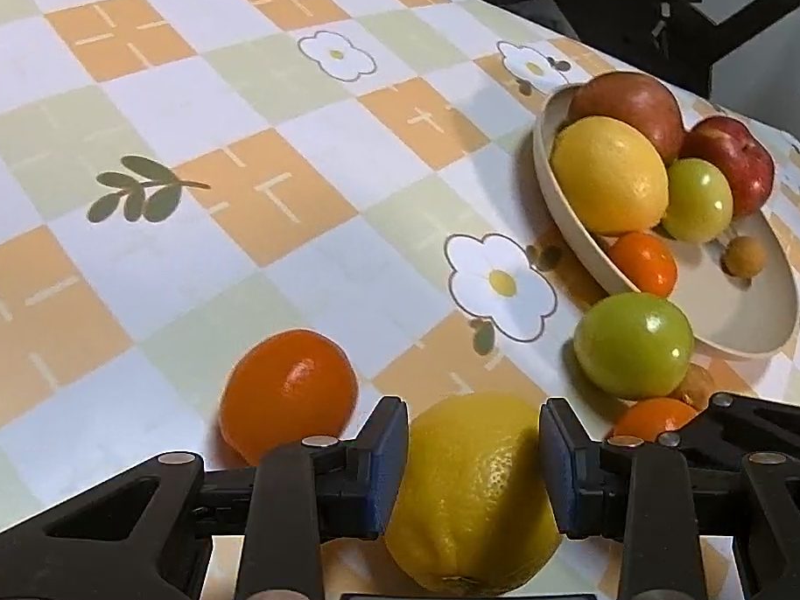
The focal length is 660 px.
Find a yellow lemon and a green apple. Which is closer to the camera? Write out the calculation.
Yellow lemon: at (471, 526), depth ~ 13.9 cm
Green apple: at (699, 191), depth ~ 34.4 cm
Comparison: 13.9 < 34.4
Closer: yellow lemon
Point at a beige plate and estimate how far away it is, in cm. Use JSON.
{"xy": [747, 322], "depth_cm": 35.8}
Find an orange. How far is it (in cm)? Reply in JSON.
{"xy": [291, 388], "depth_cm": 16.8}
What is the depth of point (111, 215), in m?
0.203
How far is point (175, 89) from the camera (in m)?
0.253
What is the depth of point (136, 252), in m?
0.201
